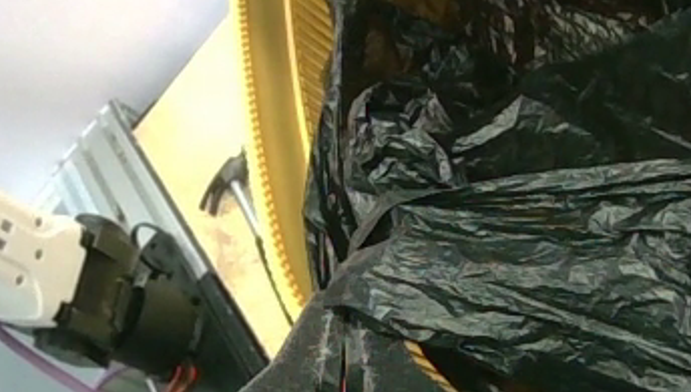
Q1. I'd like to know the distance between point [25, 214] and point [19, 137].
A) 37.1 cm B) 80.0 cm
A1. A) 37.1 cm

Q2. I need to know which is nearer the camera, point [169, 85] or point [25, 214].
A) point [169, 85] B) point [25, 214]
A2. B) point [25, 214]

Q3. what is distance between point [65, 83] and point [117, 266]
A) 45.8 cm B) 31.9 cm C) 65.8 cm
A3. B) 31.9 cm

